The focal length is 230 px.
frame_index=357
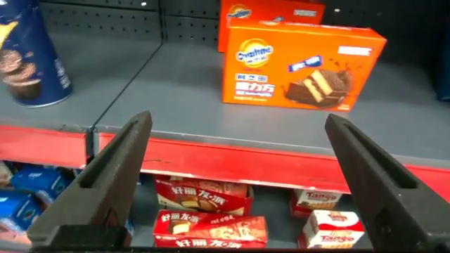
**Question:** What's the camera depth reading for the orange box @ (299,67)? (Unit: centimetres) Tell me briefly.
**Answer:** Close to 27.3 cm.

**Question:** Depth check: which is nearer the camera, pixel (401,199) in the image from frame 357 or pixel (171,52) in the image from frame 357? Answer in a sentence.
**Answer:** The nearer one is pixel (401,199) in the image from frame 357.

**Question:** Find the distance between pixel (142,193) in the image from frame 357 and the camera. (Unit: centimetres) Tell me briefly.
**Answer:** 64.2 cm, roughly.

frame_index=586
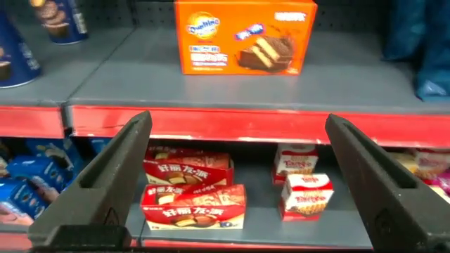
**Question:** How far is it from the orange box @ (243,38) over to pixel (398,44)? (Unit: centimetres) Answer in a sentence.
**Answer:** It's about 26.9 cm.

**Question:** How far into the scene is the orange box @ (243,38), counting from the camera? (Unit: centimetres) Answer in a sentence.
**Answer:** It's about 30.9 cm away.

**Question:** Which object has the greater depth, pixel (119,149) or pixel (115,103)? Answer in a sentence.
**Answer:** Pixel (115,103) is the farther one.

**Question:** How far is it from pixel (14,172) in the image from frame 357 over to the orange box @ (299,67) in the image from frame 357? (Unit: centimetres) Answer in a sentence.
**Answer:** I'd say 65.2 cm.

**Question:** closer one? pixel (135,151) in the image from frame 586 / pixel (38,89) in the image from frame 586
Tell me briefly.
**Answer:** Pixel (135,151) in the image from frame 586, I think.

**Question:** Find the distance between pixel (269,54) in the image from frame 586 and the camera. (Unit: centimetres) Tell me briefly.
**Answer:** Somewhere near 32.2 cm.

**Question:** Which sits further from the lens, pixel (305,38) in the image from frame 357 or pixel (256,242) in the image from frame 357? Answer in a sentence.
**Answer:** My answer is pixel (256,242) in the image from frame 357.

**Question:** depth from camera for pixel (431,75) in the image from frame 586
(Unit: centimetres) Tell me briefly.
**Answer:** 30.9 cm or so.

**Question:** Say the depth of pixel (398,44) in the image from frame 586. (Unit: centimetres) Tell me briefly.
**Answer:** Looks like 37.5 cm.

